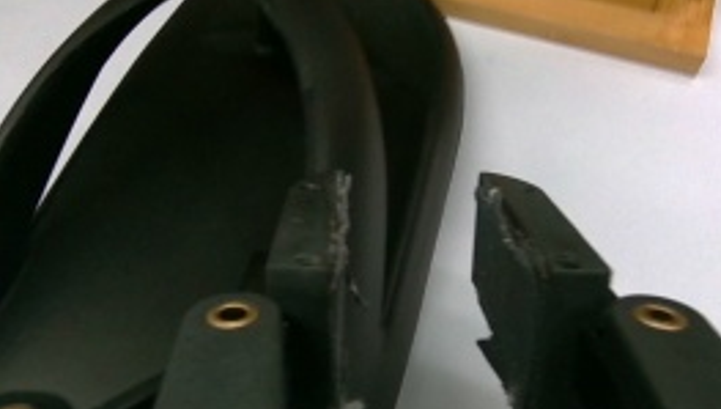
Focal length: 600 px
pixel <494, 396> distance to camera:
15.3 cm
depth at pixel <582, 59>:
22.6 cm
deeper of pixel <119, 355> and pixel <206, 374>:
pixel <119, 355>
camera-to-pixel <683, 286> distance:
16.9 cm
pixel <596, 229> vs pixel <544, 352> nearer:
pixel <544, 352>
